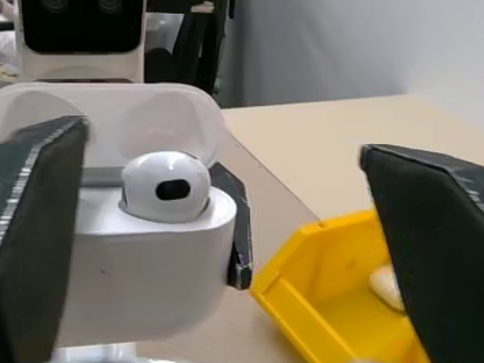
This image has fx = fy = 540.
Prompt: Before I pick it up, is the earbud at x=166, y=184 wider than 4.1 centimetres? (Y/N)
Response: N

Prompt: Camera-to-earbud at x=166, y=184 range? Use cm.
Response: 11.1 centimetres

